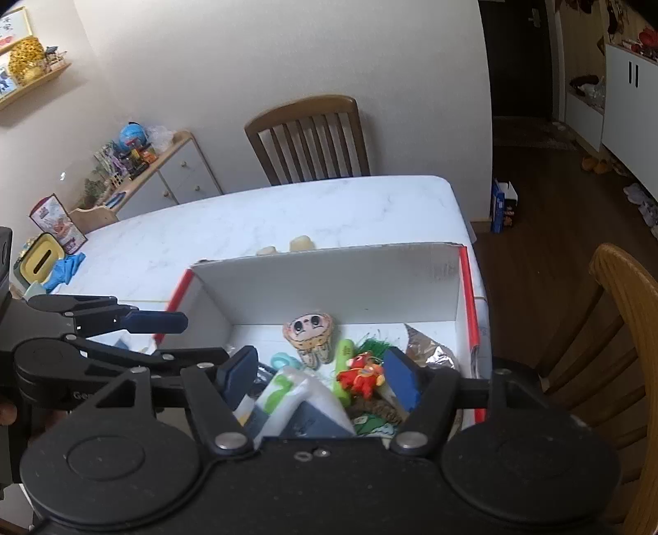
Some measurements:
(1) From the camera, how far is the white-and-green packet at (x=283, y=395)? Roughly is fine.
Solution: Approx. 19 centimetres.
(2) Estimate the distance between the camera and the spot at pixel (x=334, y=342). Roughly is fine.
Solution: Approx. 33 centimetres.
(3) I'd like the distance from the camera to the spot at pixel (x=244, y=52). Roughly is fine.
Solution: Approx. 91 centimetres.
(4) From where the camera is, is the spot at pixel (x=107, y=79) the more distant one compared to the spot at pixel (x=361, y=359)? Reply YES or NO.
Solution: YES.
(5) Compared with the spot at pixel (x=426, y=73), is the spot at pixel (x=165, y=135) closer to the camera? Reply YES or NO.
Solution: NO.
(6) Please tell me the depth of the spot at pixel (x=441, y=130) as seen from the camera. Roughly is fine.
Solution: Approx. 104 centimetres.
